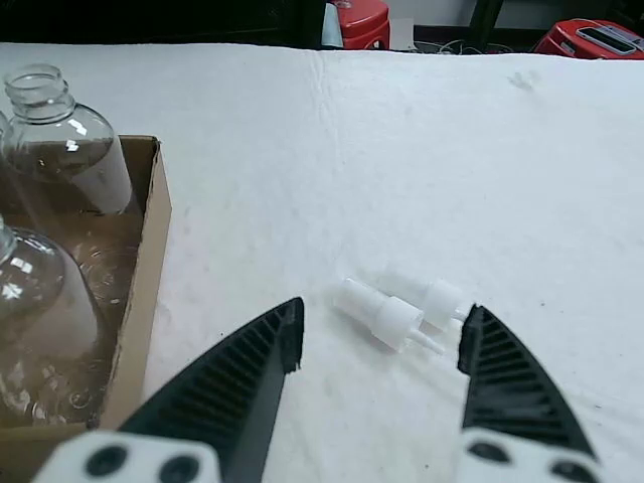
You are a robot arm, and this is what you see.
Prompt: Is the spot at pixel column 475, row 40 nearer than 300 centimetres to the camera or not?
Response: yes

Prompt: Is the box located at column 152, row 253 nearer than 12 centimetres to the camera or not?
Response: no

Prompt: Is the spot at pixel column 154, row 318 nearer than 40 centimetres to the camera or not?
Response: yes

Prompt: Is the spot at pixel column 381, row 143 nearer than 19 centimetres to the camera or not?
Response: no

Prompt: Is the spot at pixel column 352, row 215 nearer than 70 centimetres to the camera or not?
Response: yes

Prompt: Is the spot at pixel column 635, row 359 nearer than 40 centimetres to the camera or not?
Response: yes

